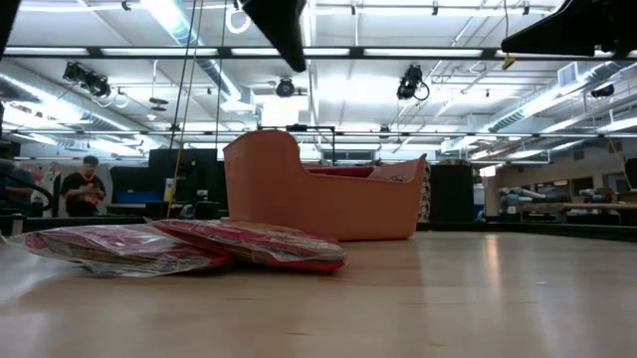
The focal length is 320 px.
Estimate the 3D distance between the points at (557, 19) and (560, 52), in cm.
3.0
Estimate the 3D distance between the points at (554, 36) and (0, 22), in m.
0.592
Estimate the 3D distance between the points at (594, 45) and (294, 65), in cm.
26.9
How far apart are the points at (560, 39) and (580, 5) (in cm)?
3.6
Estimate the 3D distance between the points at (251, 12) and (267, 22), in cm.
1.7
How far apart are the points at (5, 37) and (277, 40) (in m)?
0.332
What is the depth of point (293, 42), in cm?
31.7
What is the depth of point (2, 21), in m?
0.370
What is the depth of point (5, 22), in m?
0.373
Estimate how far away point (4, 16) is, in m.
0.370
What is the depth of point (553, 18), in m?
0.301
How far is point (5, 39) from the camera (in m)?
0.378
